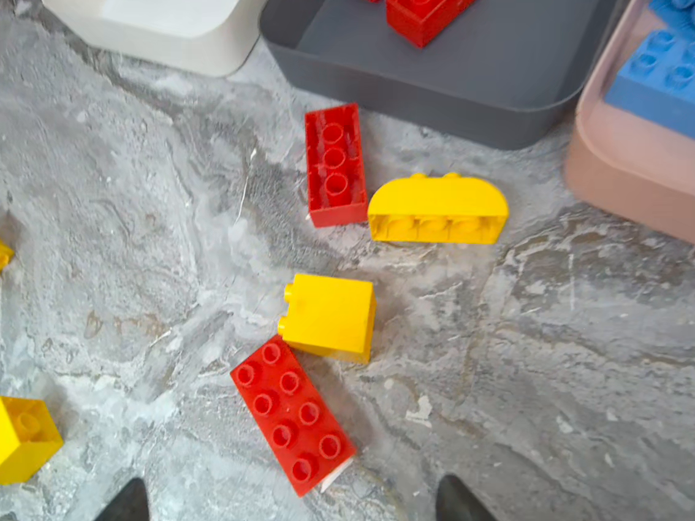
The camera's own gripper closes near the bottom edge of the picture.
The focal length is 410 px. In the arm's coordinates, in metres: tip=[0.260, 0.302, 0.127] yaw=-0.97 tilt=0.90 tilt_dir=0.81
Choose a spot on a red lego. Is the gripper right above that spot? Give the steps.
Red lego: at (292, 414)
Where the gripper would land: (349, 473)
Offset right in the picture ≈ -0.023 m
Offset up in the picture ≈ 0.025 m
Picture right, in the arm's axes = (cos(yaw), sin(yaw)) = (cos(-0.97), sin(-0.97)) = (0.565, -0.825)
Picture up, in the arm's axes = (-sin(yaw), cos(yaw)) = (0.825, 0.565)
Move = offset right × picture right + offset up × picture up = -0.023 × (0.565, -0.825) + 0.025 × (0.825, 0.565) = (0.008, 0.033) m
Target = tip + move = (0.260, 0.302) + (0.008, 0.033) = (0.268, 0.335) m
Distance to move = √(0.008² + 0.033²) = 0.034 m
Lined up (within 0.02 m)? 0.034 ≥ 0.02, so no
